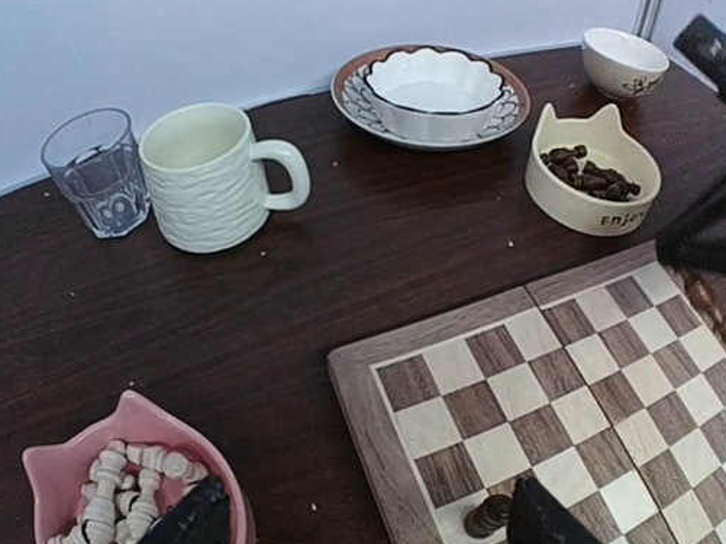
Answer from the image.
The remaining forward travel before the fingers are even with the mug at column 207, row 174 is 258 millimetres.
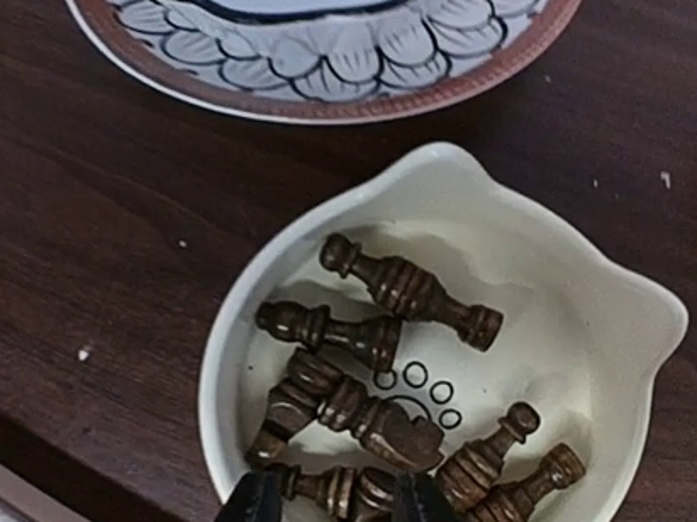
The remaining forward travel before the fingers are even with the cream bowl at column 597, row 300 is 63 millimetres.
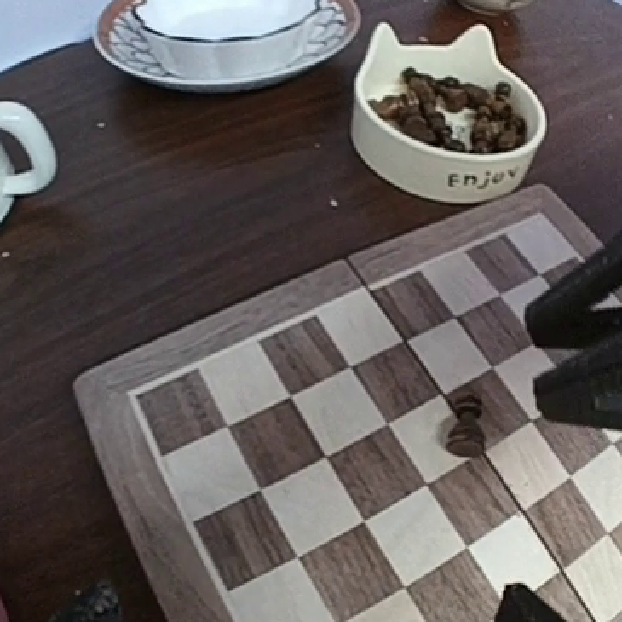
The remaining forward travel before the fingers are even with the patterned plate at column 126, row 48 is 358 millimetres.
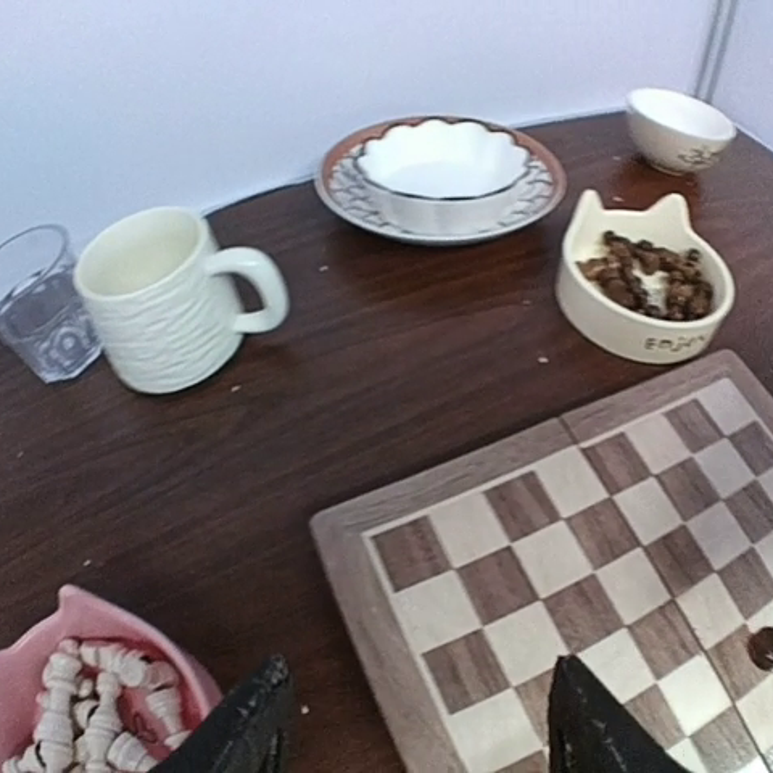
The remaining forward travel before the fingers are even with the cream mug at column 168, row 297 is 219 millimetres.
